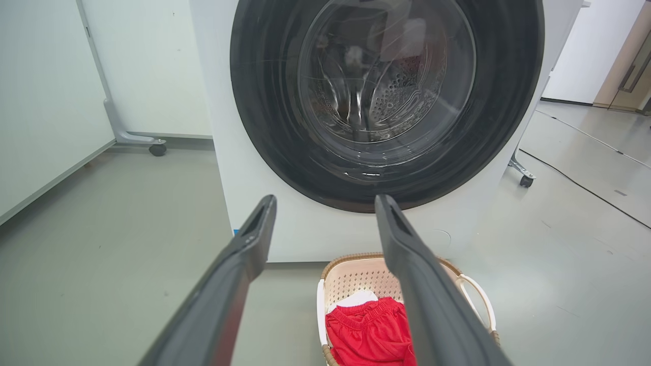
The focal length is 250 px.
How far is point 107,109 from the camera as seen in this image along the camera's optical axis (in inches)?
43.77

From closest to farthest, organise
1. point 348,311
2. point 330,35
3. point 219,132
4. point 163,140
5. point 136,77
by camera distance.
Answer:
1. point 330,35
2. point 219,132
3. point 348,311
4. point 136,77
5. point 163,140

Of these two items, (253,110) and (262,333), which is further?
(262,333)

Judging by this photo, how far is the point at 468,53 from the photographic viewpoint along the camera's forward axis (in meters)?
0.41

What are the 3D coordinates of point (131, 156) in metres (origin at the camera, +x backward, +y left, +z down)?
(-1.148, 0.930, -0.189)

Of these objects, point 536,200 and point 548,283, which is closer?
point 548,283

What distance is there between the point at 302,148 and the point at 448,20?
0.31m

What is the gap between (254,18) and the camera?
338mm

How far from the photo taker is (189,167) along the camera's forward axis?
3.622ft

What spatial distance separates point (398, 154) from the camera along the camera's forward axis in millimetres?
504

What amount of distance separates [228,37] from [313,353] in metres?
0.59

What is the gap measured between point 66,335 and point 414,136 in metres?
0.84

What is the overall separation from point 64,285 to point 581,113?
14.812ft

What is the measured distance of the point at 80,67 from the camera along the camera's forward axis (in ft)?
3.00

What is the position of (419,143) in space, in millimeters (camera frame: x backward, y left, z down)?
(-504, -190, -107)

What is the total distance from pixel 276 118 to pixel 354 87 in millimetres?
158

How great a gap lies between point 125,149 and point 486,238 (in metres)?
1.67

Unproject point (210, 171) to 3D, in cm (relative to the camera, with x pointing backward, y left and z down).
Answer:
(-109.3, 51.6, -11.0)

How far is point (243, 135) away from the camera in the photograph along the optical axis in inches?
18.11

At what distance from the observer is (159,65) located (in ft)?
3.40

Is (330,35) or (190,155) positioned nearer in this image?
(330,35)

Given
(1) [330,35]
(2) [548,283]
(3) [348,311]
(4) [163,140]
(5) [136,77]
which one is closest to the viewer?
(1) [330,35]

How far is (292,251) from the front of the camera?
25.03 inches
